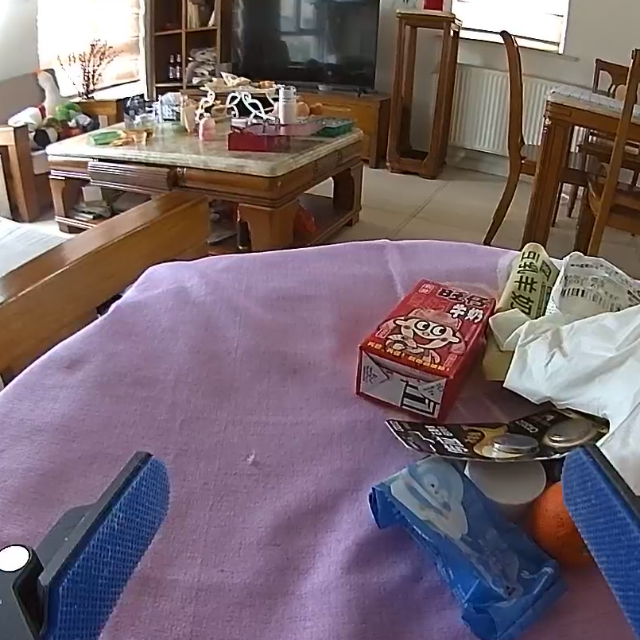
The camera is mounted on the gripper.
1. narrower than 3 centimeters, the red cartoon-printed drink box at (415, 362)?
no
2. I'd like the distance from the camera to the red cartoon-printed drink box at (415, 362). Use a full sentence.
The distance from the camera to the red cartoon-printed drink box at (415, 362) is 23.4 centimeters.
